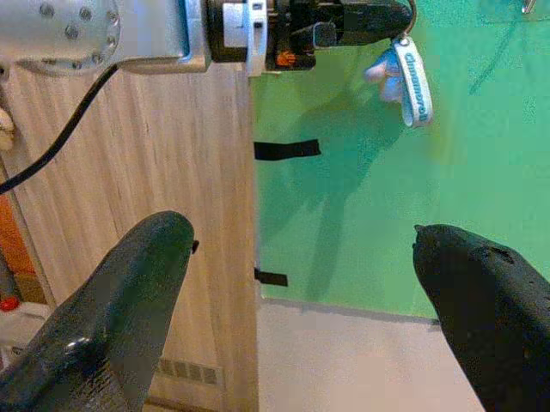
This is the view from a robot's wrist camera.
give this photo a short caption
robot arm with a dangling keychain

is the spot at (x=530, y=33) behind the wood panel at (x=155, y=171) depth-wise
No

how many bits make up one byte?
eight bits

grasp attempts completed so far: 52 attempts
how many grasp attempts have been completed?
52 grasp attempts have been completed so far.

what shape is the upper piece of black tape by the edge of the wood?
it's a thin, roughly rectangular strip.

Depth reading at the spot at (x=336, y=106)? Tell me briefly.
Somewhere near 0.289m.

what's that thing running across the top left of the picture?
it's part of a silver and black robot arm.

